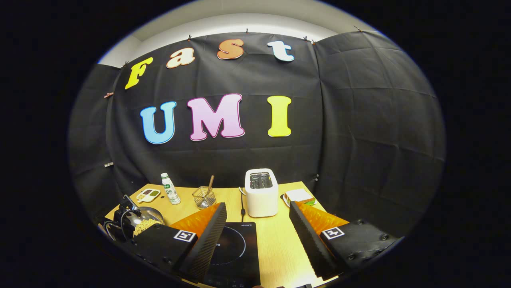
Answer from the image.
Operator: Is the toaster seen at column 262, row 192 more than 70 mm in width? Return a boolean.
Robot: True
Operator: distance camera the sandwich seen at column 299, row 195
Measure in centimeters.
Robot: 49.2 cm.
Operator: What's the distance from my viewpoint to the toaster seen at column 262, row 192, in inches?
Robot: 15.9 in.
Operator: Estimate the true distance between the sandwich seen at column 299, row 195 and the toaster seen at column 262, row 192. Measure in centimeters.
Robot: 19.9 cm.
